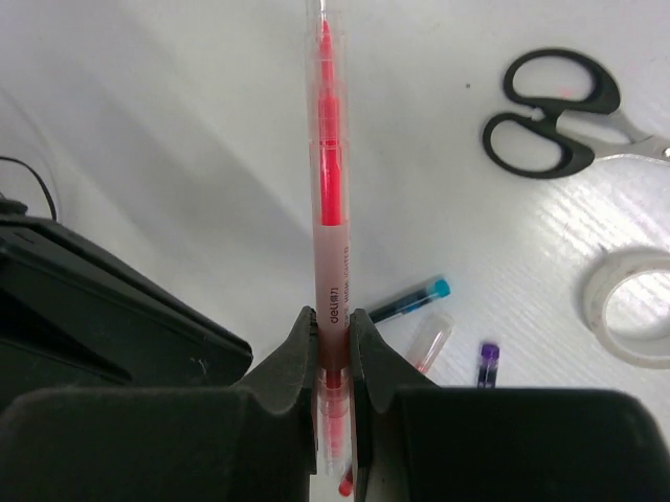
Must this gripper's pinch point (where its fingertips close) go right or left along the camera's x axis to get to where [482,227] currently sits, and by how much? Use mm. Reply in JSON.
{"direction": "right", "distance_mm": 76}

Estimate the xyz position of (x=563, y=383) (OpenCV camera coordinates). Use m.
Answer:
(0.117, 0.068, 0.214)

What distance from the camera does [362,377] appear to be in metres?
0.084

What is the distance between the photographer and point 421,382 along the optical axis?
0.082 metres

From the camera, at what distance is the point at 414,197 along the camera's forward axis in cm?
22.6

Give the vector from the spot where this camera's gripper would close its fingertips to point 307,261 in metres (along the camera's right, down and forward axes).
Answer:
(-0.019, -0.018, 0.110)

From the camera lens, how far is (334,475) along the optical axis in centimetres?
27.9

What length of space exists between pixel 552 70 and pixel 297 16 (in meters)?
0.139

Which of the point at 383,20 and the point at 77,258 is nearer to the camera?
the point at 77,258

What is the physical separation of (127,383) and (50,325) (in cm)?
2.6

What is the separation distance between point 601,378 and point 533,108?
0.456ft

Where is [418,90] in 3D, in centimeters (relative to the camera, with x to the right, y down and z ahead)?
(4.1, -8.6, 21.6)

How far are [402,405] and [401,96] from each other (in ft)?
0.691

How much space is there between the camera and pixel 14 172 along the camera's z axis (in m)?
0.354

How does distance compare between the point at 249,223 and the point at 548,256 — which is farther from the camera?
the point at 249,223

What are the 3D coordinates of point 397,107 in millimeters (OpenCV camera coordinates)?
(31, -79, 221)

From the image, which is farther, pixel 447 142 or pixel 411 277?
pixel 411 277

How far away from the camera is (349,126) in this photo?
0.764 feet

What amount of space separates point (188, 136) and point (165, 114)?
24 millimetres

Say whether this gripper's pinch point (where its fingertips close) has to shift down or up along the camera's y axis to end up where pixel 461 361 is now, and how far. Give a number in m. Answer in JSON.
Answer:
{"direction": "down", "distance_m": 0.038}

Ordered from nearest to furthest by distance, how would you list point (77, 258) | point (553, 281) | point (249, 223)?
point (77, 258)
point (553, 281)
point (249, 223)

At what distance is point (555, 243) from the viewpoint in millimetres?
204

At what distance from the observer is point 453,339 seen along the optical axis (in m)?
0.232

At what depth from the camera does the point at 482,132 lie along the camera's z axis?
20.7 centimetres

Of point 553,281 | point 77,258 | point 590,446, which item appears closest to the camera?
point 590,446

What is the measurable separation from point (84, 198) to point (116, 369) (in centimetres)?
26.5

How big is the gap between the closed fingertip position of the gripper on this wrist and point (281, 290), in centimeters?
12.7
